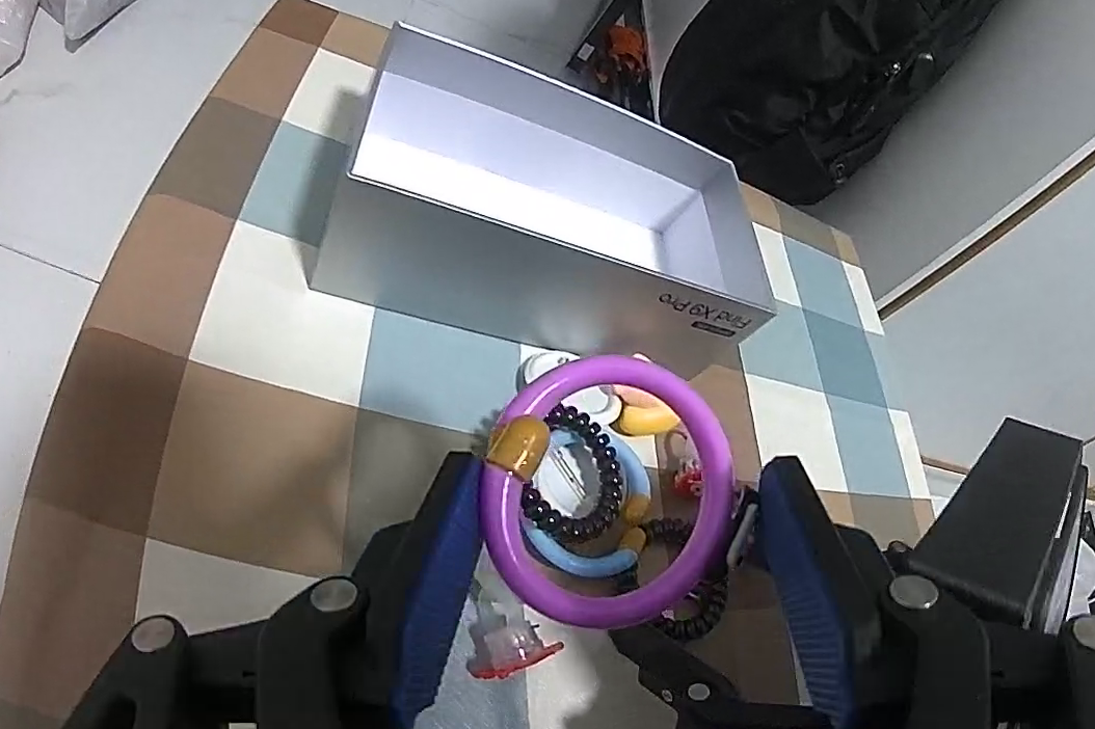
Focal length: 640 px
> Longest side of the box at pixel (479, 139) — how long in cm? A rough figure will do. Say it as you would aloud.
nineteen centimetres
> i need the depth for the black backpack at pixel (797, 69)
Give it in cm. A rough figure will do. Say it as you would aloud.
fifty-five centimetres
